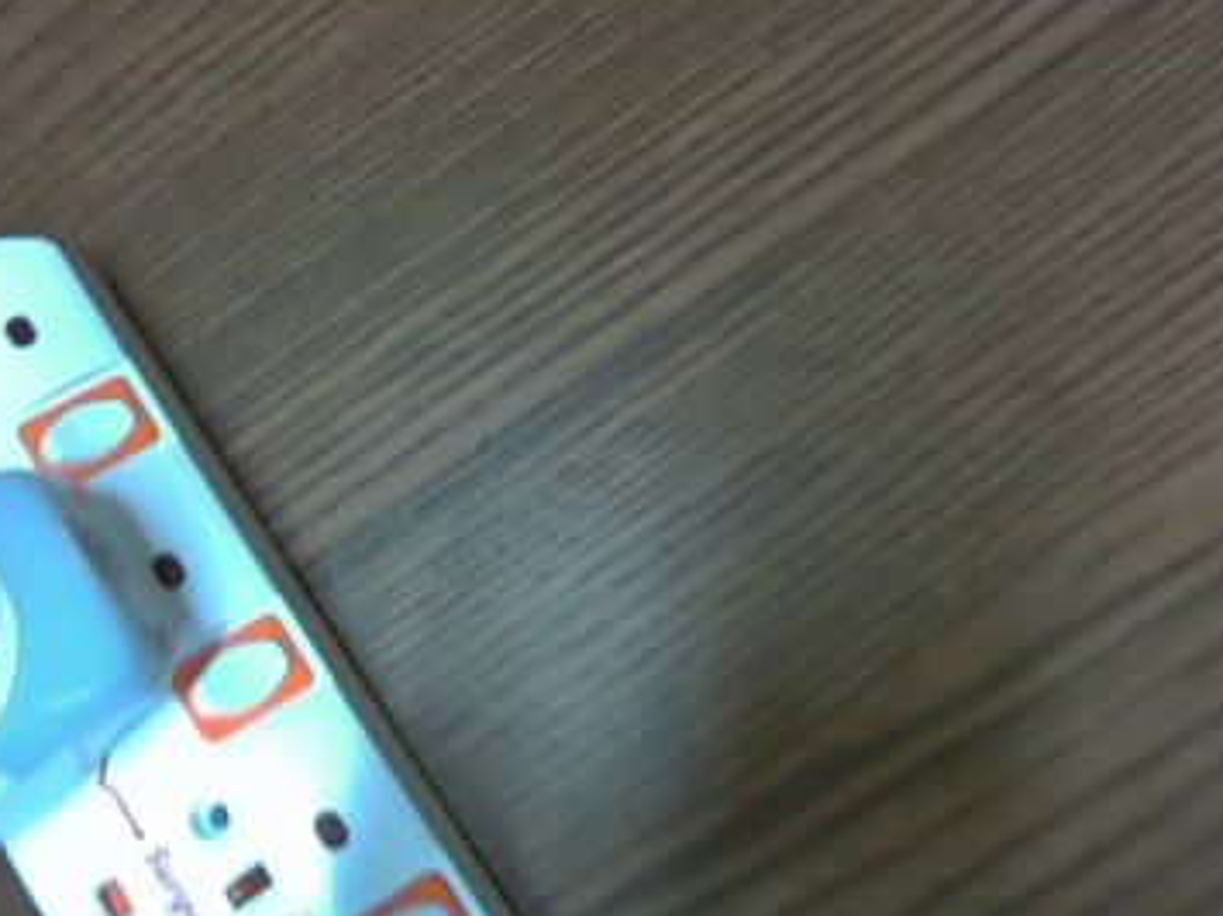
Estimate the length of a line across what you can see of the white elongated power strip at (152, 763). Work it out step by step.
True size ~ 6.7 cm
Edge pixels: (11, 853), (335, 649)
Apparent size = sqrt((335 - 11)**2 + (853 - 649)**2) = 383 px
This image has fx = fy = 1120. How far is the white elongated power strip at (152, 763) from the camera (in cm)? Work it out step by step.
Distance from the camera = focal length * true size / apparent size = 1120 * 6.7 / 383 = 19.6 cm
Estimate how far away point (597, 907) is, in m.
0.211
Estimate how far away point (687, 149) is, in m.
0.224
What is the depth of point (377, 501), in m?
0.224
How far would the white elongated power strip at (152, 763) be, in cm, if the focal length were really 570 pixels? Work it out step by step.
Distance from the camera = focal length * true size / apparent size = 570 * 6.7 / 383 = 10.0 cm
